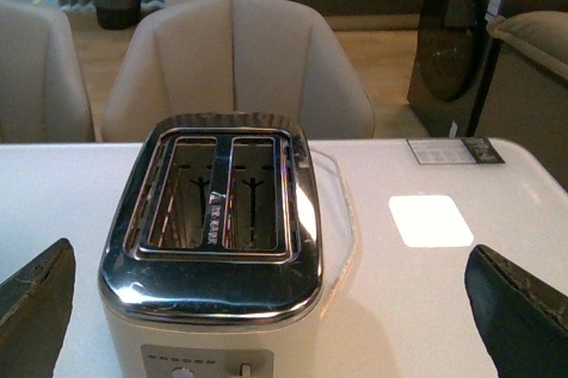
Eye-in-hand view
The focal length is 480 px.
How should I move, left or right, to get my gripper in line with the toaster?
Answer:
left
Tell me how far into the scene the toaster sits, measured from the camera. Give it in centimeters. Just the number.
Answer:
30.2
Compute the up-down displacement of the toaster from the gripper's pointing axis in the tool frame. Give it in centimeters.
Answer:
14.8 down
